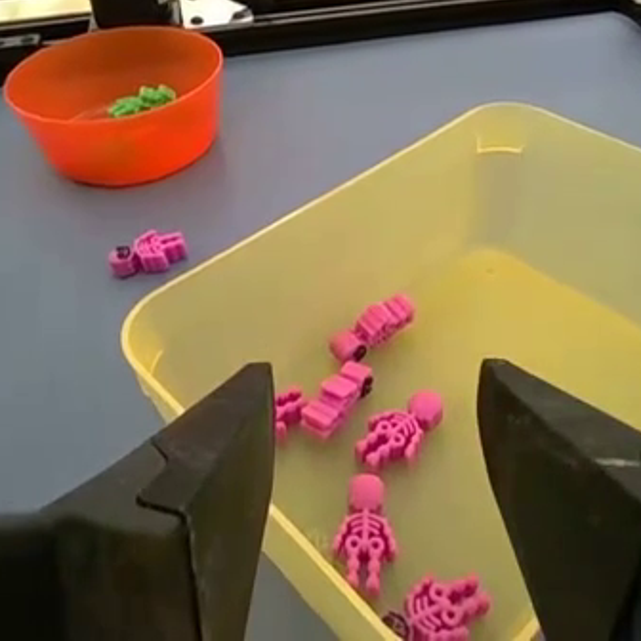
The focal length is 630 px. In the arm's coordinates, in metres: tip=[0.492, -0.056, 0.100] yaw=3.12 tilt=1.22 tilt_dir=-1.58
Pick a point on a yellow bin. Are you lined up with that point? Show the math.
Yellow bin: at (605, 317)
Going straight down, the gripper lands at: (371, 631)
Offset right in the image ≈ 0.102 m
Offset up in the image ≈ 0.115 m
Image right, in the arm's axes = (cos(yaw), sin(yaw)) = (cos(3.12), sin(3.12)) = (-1.000, 0.022)
Image up, in the arm's axes = (-sin(yaw), cos(yaw)) = (-0.022, -1.000)
Move = offset right × image right + offset up × image up = 0.102 × (-1.000, 0.022) + 0.115 × (-0.022, -1.000) = (-0.105, -0.113) m
Target = tip + move = (0.492, -0.056) + (-0.105, -0.113) = (0.387, -0.169) m
Length of the move = √((-0.105)² + (-0.113)²) = 0.154 m
Lined up (within 0.02 m)? 0.154 ≥ 0.02, so no
